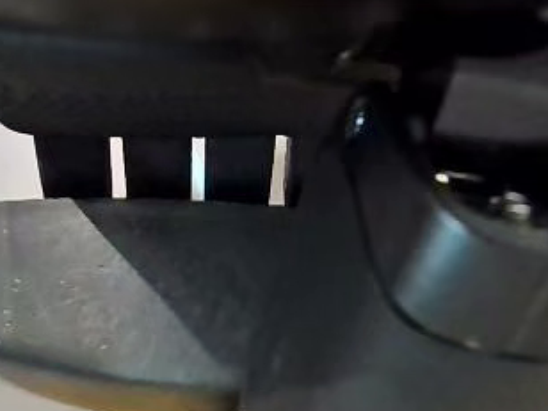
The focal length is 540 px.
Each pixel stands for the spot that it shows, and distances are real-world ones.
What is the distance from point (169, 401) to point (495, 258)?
54mm

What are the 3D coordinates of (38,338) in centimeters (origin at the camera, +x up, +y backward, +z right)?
(-2.1, -8.1, -3.7)

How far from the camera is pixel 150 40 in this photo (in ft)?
0.196

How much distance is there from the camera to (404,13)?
60 mm

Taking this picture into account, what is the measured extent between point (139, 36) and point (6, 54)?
0.016 meters

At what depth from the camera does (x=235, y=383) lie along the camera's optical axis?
83 mm

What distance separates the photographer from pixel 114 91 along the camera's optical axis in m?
0.070

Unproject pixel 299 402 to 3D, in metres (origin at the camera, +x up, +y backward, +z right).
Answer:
(-0.027, -0.072, 0.003)

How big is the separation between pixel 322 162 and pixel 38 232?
0.046 metres

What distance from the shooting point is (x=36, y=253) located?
8.2cm

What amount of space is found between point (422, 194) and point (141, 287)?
0.045 metres

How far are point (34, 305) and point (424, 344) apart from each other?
0.057 m

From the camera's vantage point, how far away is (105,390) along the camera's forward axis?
3.28 inches

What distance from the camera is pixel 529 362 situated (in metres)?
0.063

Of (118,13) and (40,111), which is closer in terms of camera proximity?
(118,13)

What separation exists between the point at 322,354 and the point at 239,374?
1.9 centimetres

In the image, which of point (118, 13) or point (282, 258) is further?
point (282, 258)

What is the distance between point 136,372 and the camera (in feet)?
0.269

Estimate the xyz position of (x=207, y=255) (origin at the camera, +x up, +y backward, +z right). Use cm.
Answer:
(-0.8, -8.4, -1.1)

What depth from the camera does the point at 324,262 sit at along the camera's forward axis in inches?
2.76
